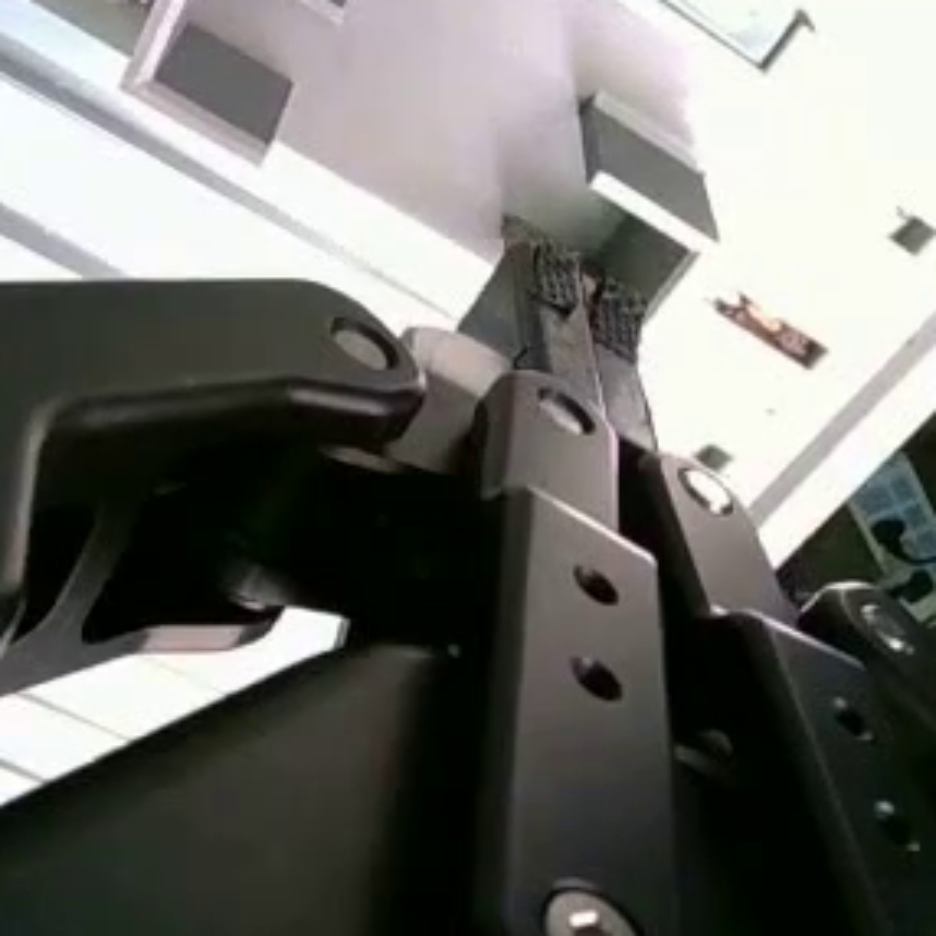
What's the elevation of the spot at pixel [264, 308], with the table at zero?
Its height is 8.1 inches.
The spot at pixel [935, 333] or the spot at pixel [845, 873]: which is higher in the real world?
The spot at pixel [845, 873] is higher.
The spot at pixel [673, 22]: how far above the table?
Its height is 0.7 inches.
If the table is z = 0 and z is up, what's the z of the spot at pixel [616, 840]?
It's 10.2 inches up.
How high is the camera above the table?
The camera is at 12.2 inches.
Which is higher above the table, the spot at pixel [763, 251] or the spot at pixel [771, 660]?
It's the spot at pixel [771, 660].
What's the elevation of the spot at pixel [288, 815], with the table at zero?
It's 10.2 inches up.
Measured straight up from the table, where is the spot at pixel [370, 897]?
It's 10.3 inches up.
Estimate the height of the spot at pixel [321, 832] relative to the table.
Its height is 10.2 inches.
